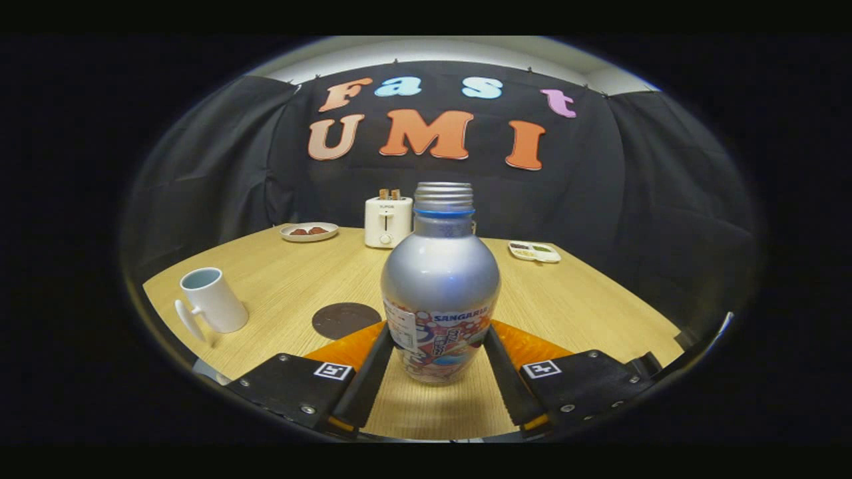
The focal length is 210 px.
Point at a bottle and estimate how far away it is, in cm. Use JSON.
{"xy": [440, 286], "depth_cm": 9.7}
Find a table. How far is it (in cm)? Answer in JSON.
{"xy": [586, 299], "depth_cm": 35.4}
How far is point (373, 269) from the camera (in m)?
0.47
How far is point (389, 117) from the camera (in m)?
0.78
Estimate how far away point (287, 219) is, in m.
0.92
